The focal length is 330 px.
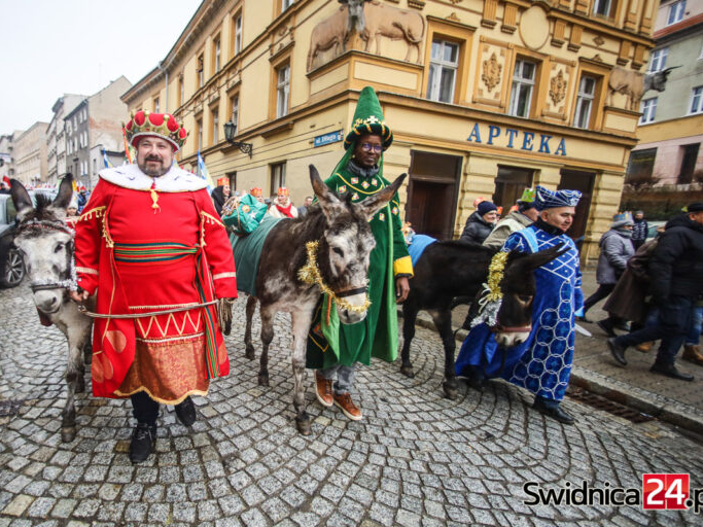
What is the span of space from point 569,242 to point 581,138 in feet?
37.5

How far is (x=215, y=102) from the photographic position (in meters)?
16.8

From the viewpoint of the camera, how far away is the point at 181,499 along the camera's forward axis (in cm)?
193

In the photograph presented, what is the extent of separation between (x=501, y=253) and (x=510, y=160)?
8.98 metres

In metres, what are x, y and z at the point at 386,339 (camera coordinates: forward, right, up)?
(3.01, 0.31, -0.68)

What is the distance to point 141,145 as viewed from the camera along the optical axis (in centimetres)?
203

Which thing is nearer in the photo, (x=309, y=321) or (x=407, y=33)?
(x=309, y=321)

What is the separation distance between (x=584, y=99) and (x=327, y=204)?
14.5m

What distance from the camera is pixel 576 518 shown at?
217 cm

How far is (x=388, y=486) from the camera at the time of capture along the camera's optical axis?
87.5 inches

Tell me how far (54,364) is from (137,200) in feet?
9.05

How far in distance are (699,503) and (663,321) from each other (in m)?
2.54

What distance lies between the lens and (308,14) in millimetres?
10053

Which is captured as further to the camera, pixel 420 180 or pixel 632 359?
pixel 420 180

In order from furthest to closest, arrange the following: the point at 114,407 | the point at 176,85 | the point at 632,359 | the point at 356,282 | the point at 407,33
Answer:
1. the point at 176,85
2. the point at 407,33
3. the point at 632,359
4. the point at 114,407
5. the point at 356,282

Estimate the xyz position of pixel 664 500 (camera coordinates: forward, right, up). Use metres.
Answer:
(2.41, 2.16, -1.64)

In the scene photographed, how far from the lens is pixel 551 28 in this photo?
10.9 meters

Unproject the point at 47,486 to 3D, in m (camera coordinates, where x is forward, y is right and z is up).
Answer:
(1.92, -1.84, -1.35)

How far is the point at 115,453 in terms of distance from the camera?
2.23 m

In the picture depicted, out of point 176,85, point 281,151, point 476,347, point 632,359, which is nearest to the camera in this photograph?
point 476,347

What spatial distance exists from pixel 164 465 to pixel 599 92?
1616 cm

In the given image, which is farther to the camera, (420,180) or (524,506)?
(420,180)

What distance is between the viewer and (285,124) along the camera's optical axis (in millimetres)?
10987
